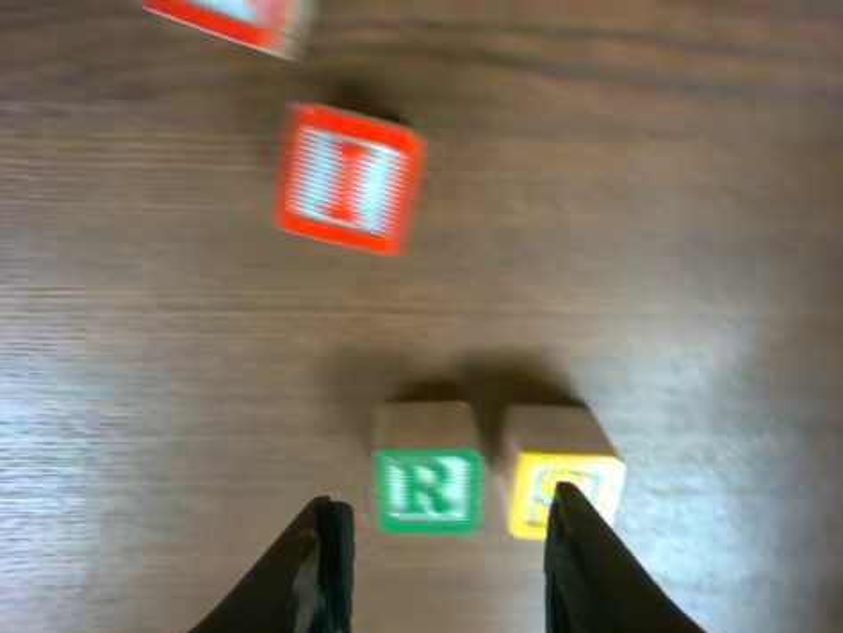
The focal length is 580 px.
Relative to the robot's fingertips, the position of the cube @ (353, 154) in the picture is higher.
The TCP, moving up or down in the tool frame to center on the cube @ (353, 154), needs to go 47 mm up.
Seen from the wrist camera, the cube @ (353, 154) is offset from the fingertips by 17 mm to the left.
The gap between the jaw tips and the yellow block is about 92 mm.
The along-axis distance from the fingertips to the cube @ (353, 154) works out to 71 mm.
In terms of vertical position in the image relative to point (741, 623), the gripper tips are further up.
